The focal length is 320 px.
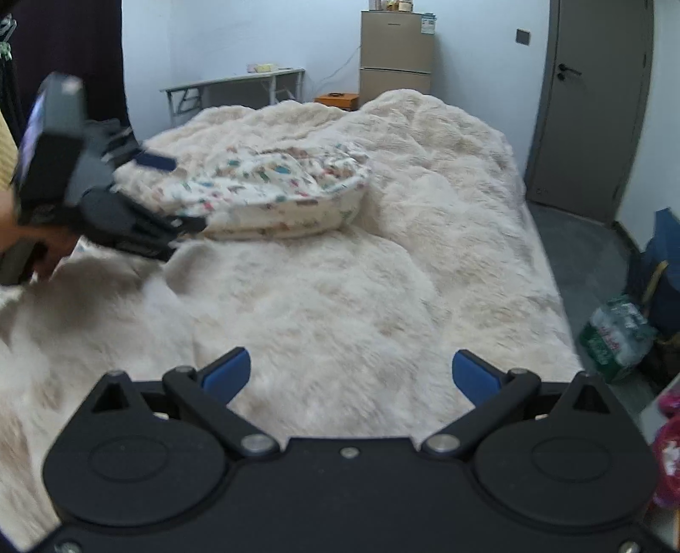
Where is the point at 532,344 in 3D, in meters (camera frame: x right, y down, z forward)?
(0.168, 0.060, 0.259)

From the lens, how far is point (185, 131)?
1018mm

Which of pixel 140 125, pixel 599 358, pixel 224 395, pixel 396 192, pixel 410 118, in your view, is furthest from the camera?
pixel 140 125

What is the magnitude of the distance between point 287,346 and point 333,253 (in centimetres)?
13.0

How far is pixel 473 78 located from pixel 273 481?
214.3cm

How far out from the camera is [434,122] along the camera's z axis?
60.0cm

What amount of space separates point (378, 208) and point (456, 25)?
183.6cm

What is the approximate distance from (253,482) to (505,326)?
28.4cm

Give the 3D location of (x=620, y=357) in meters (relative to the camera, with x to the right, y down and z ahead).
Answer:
(0.957, 0.272, 0.806)

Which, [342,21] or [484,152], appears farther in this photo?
[342,21]

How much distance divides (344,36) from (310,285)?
6.746 feet

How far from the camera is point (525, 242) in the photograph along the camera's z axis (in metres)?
0.42

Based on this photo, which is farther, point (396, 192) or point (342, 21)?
point (342, 21)

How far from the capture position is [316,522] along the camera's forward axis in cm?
3.9

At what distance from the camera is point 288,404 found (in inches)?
6.43

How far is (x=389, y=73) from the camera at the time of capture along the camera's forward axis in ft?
4.52

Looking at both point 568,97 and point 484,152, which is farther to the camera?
point 568,97

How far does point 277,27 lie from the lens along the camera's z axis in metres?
1.62

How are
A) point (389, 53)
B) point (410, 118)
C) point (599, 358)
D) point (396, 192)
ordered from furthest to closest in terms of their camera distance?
1. point (389, 53)
2. point (599, 358)
3. point (410, 118)
4. point (396, 192)

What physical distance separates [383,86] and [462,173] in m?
1.20

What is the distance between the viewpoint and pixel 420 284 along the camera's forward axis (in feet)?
1.05

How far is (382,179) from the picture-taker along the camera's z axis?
47.6 cm

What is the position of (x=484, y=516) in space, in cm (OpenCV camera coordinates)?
(2.2, 4.0, 3.9)
